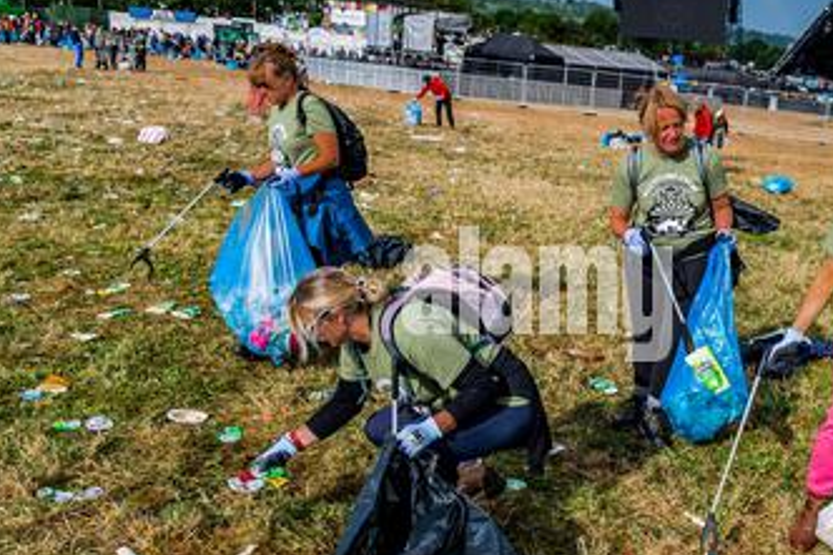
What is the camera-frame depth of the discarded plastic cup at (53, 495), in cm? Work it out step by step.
Opposite edges: (37, 492), (74, 497)
Real size across the line of sight ≈ 15.3 cm
Size in the image = √((74 − 37)² + (497 − 492)²) = 37 px
Focal length ≈ 870 px
Depth = focal length × real size / size in the image = 870 × 15.3 / 37 = 359.8 cm
